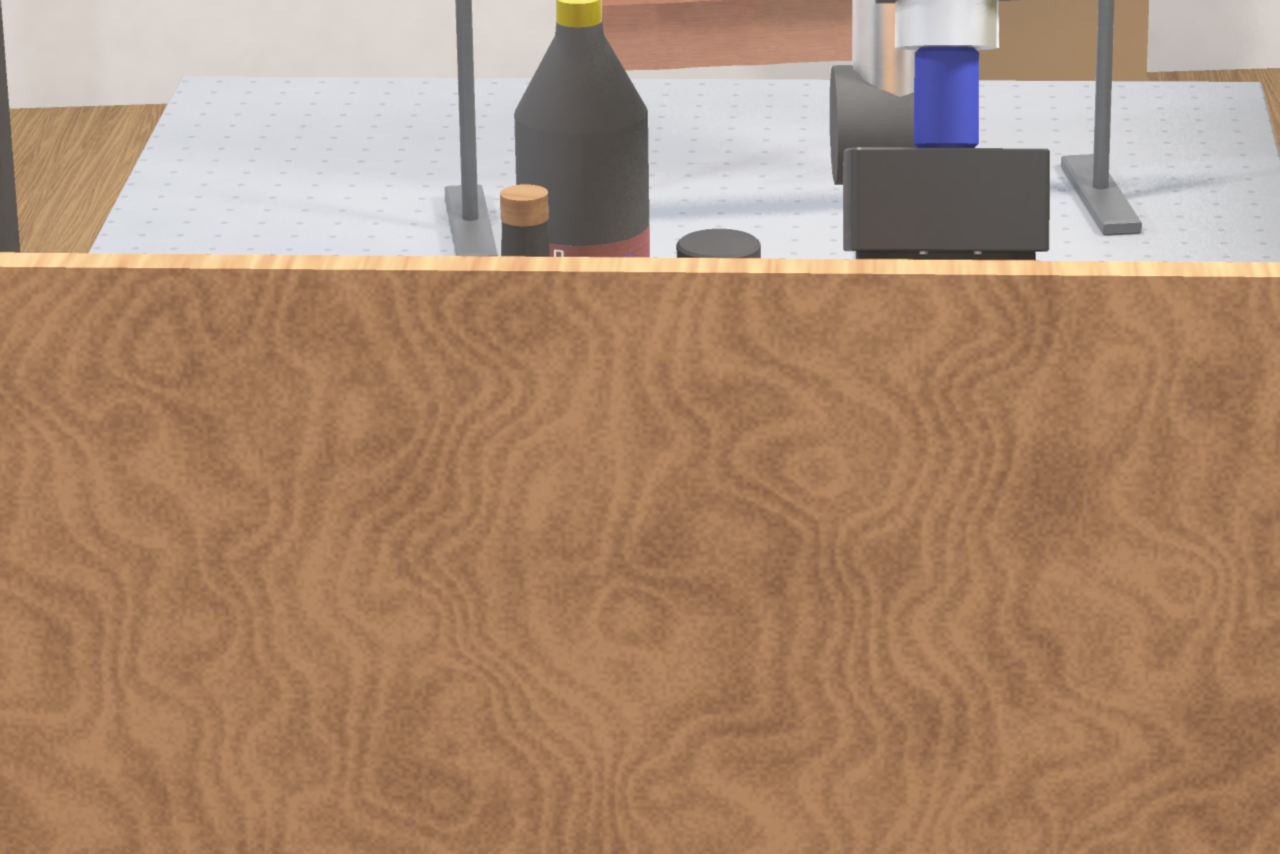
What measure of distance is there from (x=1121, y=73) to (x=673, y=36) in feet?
6.808

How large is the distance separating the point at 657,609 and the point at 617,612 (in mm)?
20

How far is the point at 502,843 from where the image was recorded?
213.4 cm

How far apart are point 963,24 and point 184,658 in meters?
0.704

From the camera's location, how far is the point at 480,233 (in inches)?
123.69

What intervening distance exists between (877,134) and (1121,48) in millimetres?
2351

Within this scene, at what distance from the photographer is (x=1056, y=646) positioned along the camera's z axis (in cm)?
207.1

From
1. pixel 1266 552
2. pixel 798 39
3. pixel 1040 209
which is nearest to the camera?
pixel 1266 552

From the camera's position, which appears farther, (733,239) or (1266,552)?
(733,239)

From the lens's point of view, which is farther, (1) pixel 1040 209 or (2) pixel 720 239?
(2) pixel 720 239

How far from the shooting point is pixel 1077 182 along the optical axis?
3236mm

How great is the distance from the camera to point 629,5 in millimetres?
3135

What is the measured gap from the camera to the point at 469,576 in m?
2.076

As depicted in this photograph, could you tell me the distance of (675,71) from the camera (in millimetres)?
5804

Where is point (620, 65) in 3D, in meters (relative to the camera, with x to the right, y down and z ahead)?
(-0.013, -0.236, 2.692)

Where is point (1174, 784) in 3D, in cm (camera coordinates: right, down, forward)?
(27.2, 18.2, 209.7)

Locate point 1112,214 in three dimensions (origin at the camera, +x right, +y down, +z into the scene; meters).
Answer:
(0.362, -0.163, 3.161)

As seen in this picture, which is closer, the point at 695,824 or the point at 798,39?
the point at 695,824

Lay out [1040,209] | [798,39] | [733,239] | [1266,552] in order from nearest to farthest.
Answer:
[1266,552], [1040,209], [733,239], [798,39]

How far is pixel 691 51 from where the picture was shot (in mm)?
3156

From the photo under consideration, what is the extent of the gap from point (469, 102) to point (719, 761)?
1119 mm

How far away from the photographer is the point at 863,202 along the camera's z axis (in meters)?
2.533

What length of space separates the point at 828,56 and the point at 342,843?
118.4 centimetres
